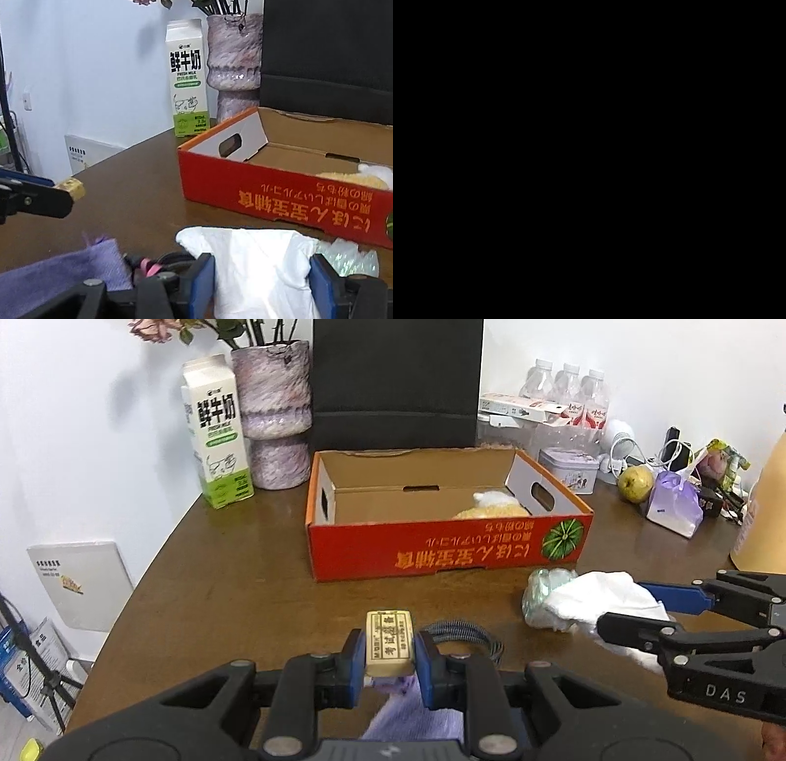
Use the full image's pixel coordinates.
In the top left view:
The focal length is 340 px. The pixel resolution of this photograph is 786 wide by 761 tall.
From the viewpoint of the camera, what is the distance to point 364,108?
48.0 centimetres

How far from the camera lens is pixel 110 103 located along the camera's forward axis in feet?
3.57

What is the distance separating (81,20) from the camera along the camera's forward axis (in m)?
1.06

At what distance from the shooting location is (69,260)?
0.24 metres

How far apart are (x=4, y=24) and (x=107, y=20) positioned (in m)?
0.99

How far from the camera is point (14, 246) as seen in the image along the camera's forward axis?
38.2cm

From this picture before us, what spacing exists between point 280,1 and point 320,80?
156mm

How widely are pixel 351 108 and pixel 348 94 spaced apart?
2.5 cm

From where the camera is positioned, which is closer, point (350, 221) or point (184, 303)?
point (184, 303)

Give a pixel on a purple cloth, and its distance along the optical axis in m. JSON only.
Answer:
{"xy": [52, 281], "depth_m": 0.231}

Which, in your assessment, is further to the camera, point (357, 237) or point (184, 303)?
point (357, 237)

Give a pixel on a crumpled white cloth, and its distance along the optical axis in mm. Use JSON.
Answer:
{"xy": [265, 289], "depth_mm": 116}

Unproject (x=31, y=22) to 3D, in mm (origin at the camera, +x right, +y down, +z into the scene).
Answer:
(-771, -612, 1304)

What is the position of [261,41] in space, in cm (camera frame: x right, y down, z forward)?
(11.2, -22.0, 58.9)

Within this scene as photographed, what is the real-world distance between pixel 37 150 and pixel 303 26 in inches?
59.90

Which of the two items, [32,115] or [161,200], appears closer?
[161,200]

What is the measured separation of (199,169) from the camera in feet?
1.34

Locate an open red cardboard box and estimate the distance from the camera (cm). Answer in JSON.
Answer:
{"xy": [307, 206], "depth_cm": 34.1}

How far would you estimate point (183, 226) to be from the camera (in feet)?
1.28

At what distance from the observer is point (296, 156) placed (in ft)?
1.78

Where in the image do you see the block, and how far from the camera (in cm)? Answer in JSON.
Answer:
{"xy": [74, 188], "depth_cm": 22.5}
